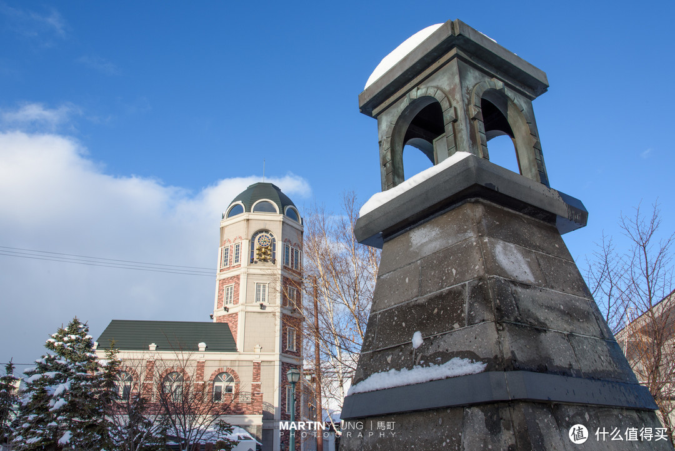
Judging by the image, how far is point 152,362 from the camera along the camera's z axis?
26.6m

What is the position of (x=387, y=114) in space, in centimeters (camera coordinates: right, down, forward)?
(43, -96, 385)

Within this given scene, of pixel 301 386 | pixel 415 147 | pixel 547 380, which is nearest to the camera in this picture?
pixel 547 380

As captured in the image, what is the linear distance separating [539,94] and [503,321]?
97.2 inches

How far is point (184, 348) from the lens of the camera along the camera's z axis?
1105 inches

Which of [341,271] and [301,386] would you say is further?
[301,386]

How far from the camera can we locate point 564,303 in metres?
2.59

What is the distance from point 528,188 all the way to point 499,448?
5.58 ft

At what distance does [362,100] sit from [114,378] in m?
18.7

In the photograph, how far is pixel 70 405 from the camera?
672 inches

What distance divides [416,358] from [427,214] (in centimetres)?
100

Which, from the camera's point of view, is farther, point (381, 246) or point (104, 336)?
point (104, 336)

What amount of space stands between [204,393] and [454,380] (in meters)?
20.6

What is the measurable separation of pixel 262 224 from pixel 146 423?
20801 mm

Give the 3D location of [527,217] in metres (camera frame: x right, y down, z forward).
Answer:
(1.27, -0.05, 2.98)

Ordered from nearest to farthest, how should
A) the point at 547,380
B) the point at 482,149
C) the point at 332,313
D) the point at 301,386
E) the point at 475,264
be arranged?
the point at 547,380 < the point at 475,264 < the point at 482,149 < the point at 332,313 < the point at 301,386

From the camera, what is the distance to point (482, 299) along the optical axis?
229cm

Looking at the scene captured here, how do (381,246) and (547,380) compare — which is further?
(381,246)

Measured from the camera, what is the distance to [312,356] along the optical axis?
1552 centimetres

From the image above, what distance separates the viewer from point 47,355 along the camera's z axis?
18.8m

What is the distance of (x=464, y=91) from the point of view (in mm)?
3223

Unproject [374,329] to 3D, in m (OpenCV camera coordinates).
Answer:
(0.24, 0.69, 2.96)

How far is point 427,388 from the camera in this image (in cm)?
226
